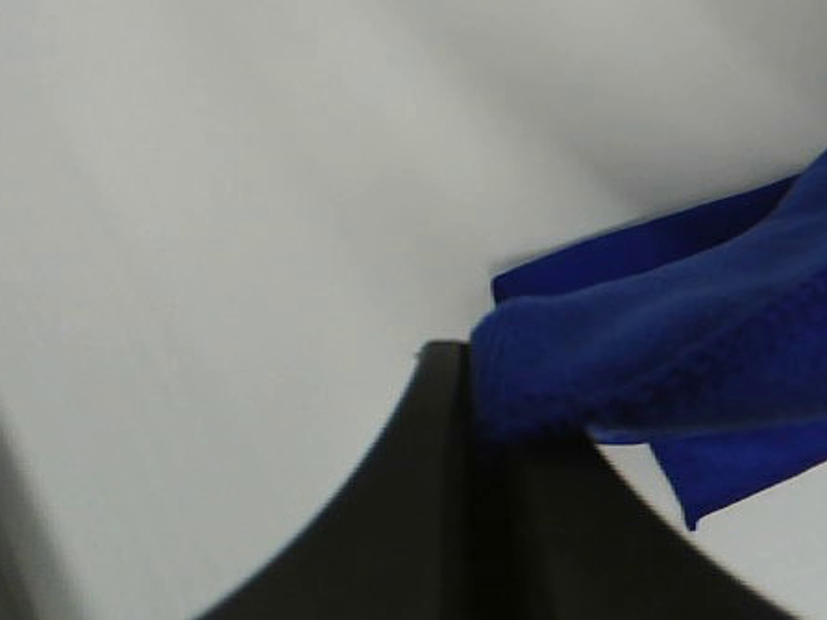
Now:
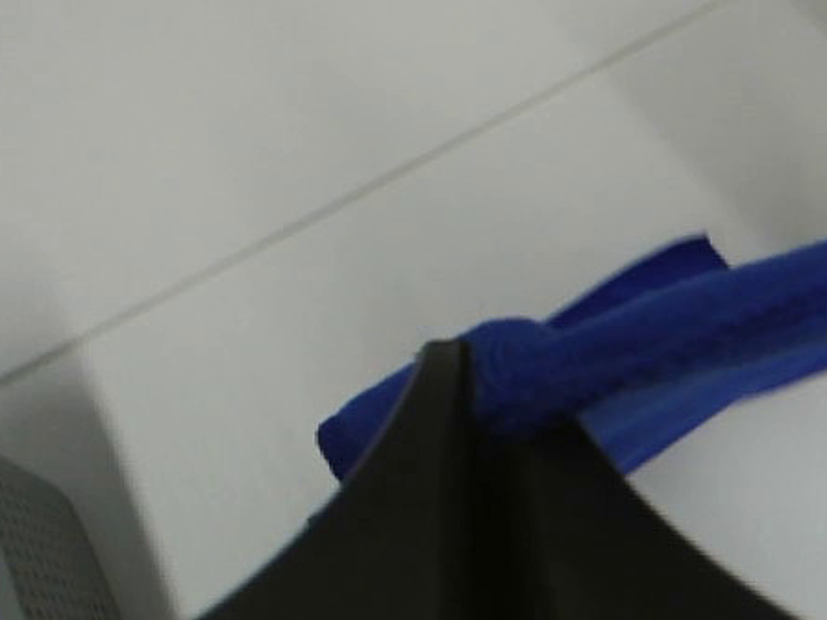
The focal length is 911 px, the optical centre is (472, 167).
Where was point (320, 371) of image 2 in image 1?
[108, 95]
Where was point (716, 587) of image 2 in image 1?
on the gripper
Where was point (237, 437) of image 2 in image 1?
[14, 174]
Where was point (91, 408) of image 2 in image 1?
out of view
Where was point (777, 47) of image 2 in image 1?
out of view
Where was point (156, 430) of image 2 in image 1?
out of view
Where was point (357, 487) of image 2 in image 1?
on the gripper
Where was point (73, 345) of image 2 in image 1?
out of view
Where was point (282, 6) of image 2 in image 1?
out of view
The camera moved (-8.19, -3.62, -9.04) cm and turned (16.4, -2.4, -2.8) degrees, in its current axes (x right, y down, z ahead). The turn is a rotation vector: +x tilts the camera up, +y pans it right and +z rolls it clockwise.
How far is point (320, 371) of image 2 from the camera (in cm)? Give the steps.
In image 1: (108, 95)
Lens distortion: small
Without the rotation = (108, 95) rotated by (-16.4, 2.4, 2.8) degrees = (144, 341)
Parallax in x = 144 - 320 = -176 px
Pixels from centre = 144 - 472 = -328 px
Depth = (focal length * move right - pixels from centre * move ahead) / parallax = (911 * (-8.19) - (-328) * (-9.04)) / (-176) = (-7461.09 - 2965.12) / (-176) = -10426.21 / (-176) = 59.2 cm
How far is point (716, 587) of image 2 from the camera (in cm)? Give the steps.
In image 1: it moves with the camera, so can't triangulate
Estimated depth ~ 6.6 cm
